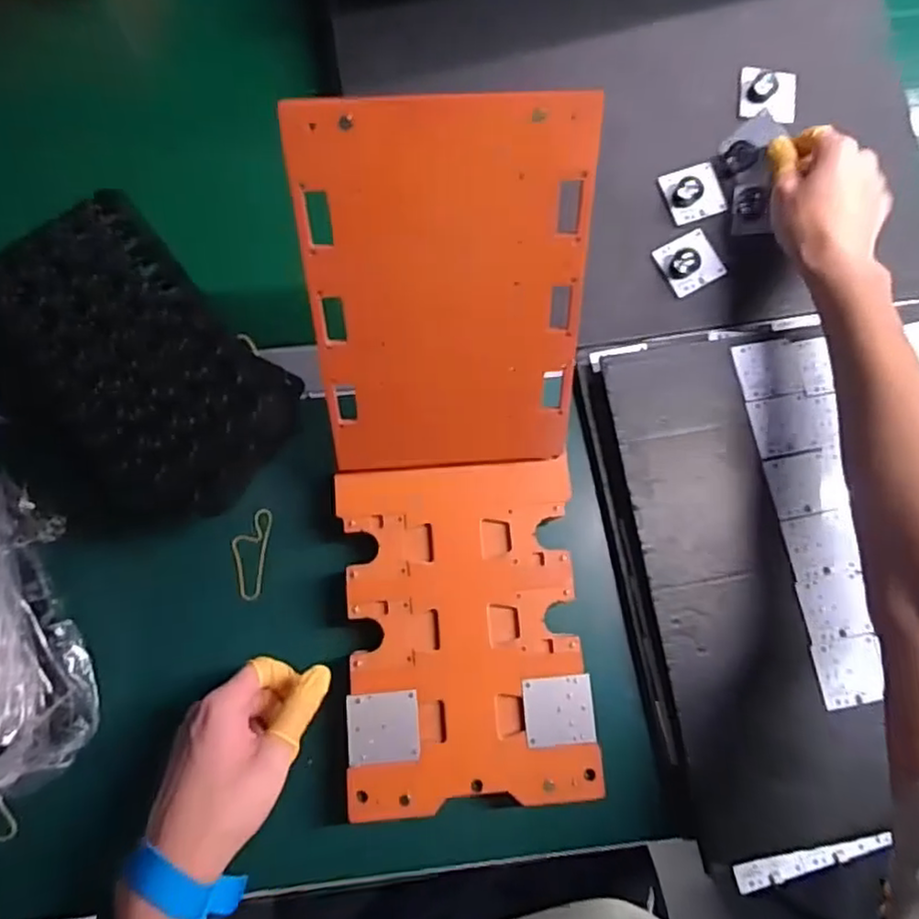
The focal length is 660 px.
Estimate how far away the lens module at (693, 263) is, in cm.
56.1
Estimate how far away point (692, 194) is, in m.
0.55
